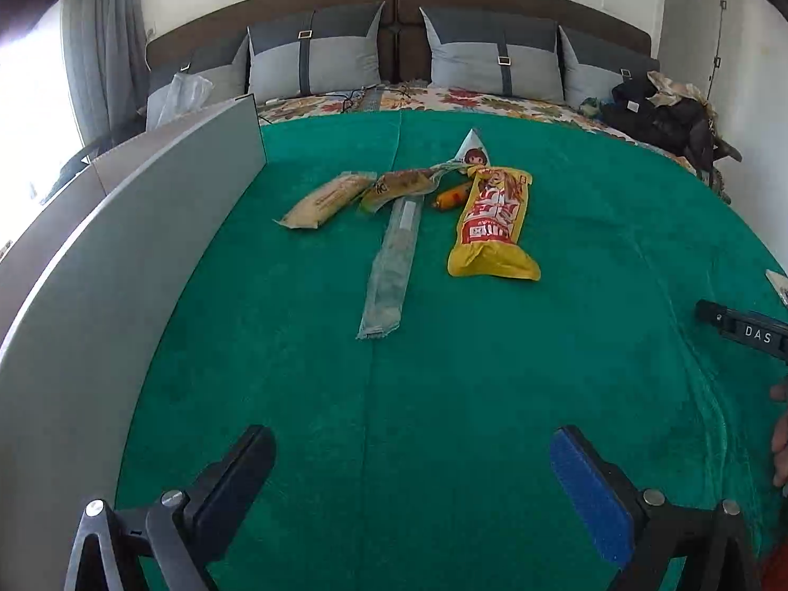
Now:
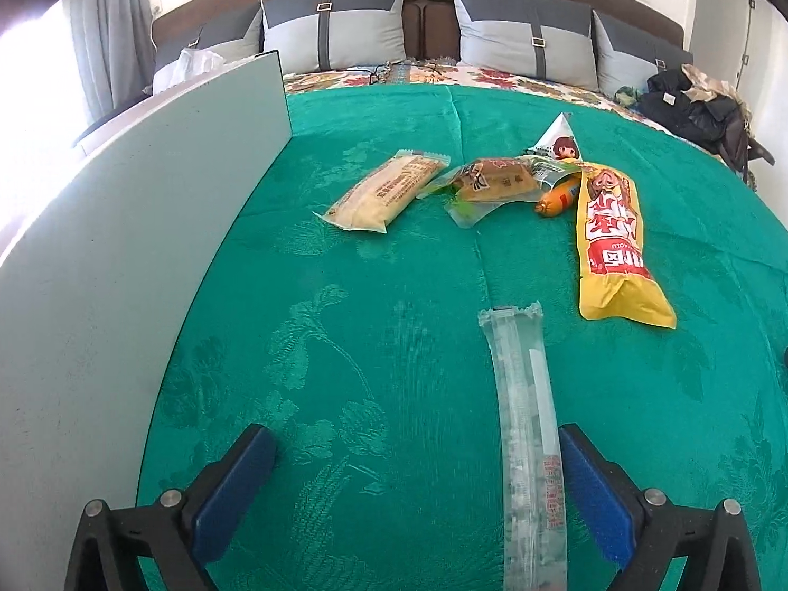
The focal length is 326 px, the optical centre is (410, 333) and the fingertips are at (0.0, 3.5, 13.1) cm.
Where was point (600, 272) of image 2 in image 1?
[467, 243]
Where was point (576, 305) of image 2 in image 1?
[446, 267]
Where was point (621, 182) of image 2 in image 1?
[513, 178]
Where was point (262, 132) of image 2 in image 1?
[241, 162]
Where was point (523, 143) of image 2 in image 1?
[446, 157]
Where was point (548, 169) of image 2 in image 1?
[445, 173]
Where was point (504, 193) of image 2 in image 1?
[400, 194]
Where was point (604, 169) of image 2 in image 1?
[497, 170]
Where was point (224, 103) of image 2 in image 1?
[211, 143]
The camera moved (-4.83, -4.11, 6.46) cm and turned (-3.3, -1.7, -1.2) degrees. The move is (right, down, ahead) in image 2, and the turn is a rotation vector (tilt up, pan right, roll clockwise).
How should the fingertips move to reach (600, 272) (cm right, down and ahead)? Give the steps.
Same point in image 1: (467, 243)
Lens distortion: too large to triangulate
Estimated depth ~ 13.9 cm
Right of the camera ~ 9.4 cm
Down from the camera ~ -3.0 cm
Offset = (right, down, depth) - fingertips = (9.4, -3.0, 13.9) - (0.0, 3.5, 13.1) = (9.4, -6.5, 0.8) cm
Between the fingers? no
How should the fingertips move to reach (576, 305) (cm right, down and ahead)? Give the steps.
Same point in image 1: (446, 267)
Lens distortion: too large to triangulate
Estimated depth ~ 14.3 cm
Right of the camera ~ 8.1 cm
Down from the camera ~ -1.4 cm
Offset = (right, down, depth) - fingertips = (8.1, -1.4, 14.3) - (0.0, 3.5, 13.1) = (8.1, -4.9, 1.2) cm
Between the fingers? no
